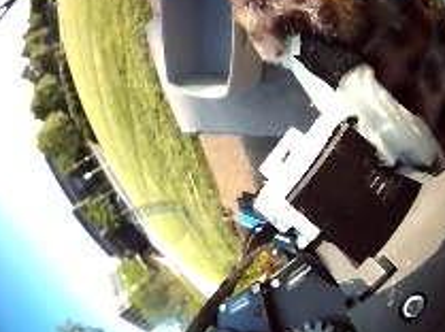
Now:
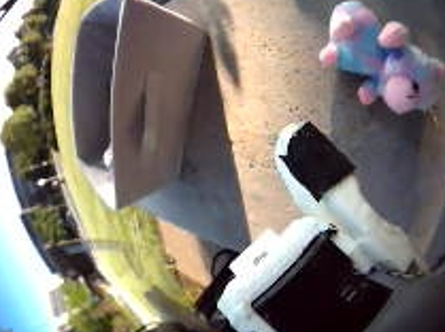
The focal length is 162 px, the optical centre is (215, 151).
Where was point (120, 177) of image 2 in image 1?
[235, 59]
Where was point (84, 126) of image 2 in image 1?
[171, 53]
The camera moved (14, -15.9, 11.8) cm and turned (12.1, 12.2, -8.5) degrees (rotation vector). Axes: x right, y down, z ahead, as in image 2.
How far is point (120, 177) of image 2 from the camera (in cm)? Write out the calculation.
In image 1: (235, 59)
Lens distortion: too large to triangulate
Estimated depth ≈ 22.3 cm
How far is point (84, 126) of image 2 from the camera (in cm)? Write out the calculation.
In image 1: (171, 53)
Lens distortion: too large to triangulate
Estimated depth ≈ 32.6 cm
